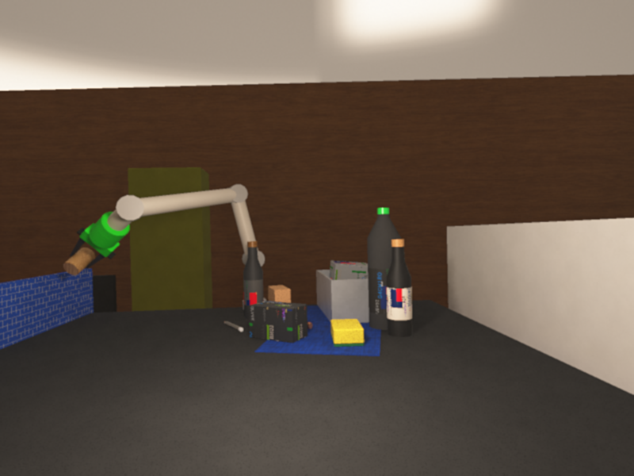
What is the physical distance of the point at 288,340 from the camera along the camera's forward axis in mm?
867

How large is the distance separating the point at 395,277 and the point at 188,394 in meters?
0.517

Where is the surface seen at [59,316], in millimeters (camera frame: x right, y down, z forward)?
(-753, 231, 1109)

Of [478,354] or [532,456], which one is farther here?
[478,354]

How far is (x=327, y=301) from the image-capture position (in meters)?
1.098

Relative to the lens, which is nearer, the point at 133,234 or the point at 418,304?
the point at 418,304

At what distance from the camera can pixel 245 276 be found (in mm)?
1139

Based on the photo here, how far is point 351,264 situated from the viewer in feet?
4.081

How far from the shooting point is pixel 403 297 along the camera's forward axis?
898 millimetres

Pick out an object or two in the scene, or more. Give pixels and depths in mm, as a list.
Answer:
- cylinder (79, 261): 1036 mm
- bottle (399, 293): 898 mm
- box (348, 270): 1227 mm

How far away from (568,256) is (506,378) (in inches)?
12.62

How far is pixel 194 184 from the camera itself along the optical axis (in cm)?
240.6

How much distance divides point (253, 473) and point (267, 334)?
49.9 cm

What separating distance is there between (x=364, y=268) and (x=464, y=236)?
0.350 m

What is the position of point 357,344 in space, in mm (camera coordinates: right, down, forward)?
(87, 233, 827)

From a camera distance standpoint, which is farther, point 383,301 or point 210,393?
point 383,301

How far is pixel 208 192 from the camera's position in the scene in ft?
3.690

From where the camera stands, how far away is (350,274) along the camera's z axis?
1.230 meters
